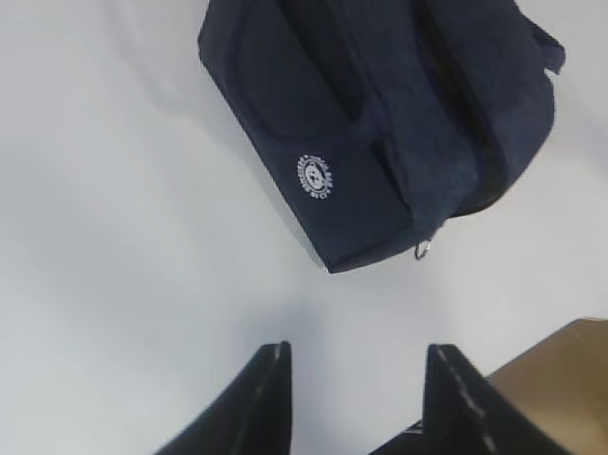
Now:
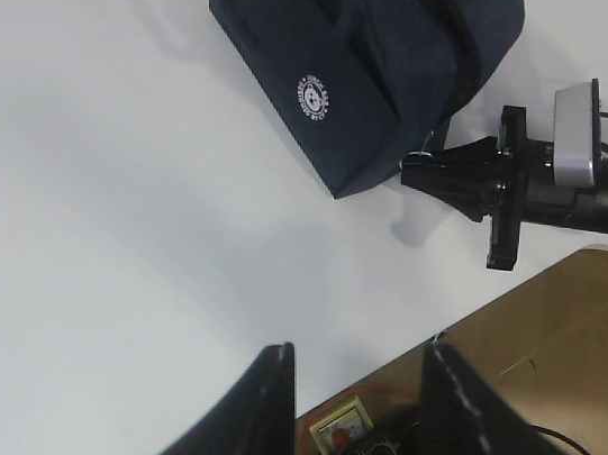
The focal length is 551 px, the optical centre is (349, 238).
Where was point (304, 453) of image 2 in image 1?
hidden
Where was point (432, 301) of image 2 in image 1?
hidden
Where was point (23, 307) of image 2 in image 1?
out of view
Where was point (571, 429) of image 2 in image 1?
hidden
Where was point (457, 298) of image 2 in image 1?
hidden
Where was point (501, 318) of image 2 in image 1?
hidden
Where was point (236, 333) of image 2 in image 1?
hidden
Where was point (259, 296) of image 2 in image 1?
hidden
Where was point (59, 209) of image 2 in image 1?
[12, 269]
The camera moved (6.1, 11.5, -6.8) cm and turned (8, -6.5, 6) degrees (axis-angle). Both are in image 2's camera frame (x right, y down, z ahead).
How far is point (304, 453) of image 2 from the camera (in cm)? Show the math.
Same point in image 1: hidden, so can't triangulate
Estimated depth ≈ 112.7 cm
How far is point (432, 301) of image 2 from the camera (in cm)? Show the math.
Same point in image 1: hidden, so can't triangulate
Estimated depth ≈ 48.1 cm
